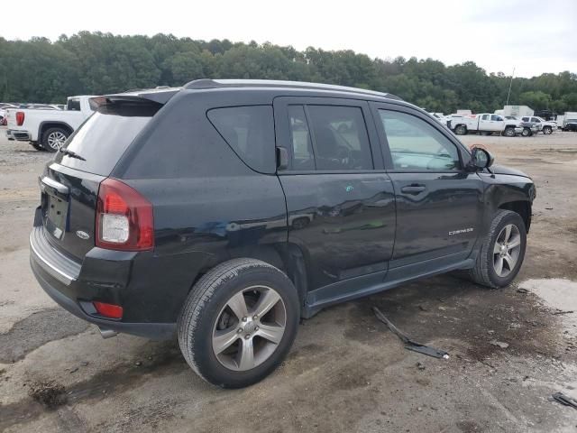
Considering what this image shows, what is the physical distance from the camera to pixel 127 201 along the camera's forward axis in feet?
7.64

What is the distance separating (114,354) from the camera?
3.14 metres

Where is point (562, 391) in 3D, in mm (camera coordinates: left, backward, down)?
(-1694, -2812, 1085)

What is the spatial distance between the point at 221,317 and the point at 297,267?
1.95 feet

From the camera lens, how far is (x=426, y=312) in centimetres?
394

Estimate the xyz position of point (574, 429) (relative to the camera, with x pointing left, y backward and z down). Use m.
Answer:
(-1.56, -2.47, 1.16)

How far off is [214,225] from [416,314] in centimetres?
218

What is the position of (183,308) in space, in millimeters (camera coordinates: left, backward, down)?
(595, -2576, 519)

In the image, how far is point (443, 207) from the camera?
3688mm

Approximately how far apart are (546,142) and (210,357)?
3385 cm

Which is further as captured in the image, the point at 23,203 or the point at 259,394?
the point at 23,203

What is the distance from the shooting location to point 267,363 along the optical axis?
2844 mm

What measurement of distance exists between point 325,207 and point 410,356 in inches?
48.6

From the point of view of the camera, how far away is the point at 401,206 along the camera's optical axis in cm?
337

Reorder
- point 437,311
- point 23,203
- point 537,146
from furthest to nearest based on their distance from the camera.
point 537,146 > point 23,203 > point 437,311

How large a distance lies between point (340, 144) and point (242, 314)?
1.36 metres

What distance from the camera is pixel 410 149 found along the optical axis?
3.67m

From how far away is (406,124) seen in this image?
3.65 metres

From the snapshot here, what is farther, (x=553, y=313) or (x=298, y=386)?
(x=553, y=313)

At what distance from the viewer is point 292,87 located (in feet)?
10.2

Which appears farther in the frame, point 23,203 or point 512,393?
point 23,203

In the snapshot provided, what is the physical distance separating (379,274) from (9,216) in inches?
226

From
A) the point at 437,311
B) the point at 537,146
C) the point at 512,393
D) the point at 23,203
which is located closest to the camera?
the point at 512,393
